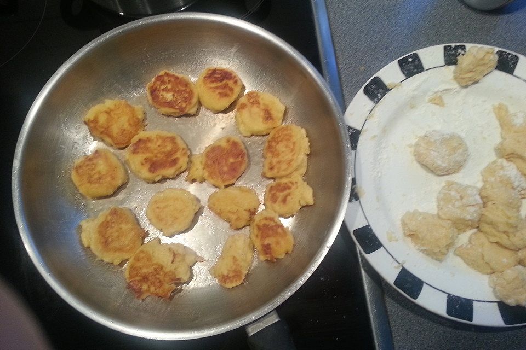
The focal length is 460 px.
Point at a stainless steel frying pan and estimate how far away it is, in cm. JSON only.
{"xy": [207, 237], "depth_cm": 41.6}
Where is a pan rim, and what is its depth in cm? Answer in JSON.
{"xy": [203, 330], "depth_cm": 35.2}
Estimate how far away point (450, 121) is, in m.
0.419
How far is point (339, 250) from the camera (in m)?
0.402
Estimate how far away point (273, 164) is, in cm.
40.7
